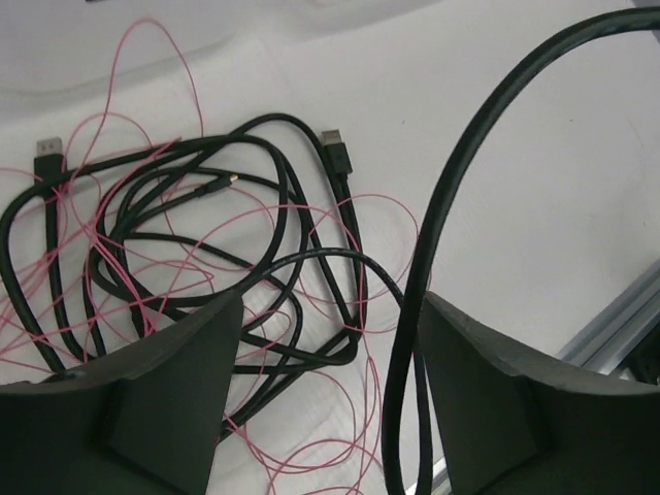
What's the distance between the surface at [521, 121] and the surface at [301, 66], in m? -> 0.240 metres
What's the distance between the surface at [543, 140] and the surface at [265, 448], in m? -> 0.405 metres
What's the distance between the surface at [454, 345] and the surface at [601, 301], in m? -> 0.395 metres
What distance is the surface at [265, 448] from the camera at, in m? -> 0.286 metres
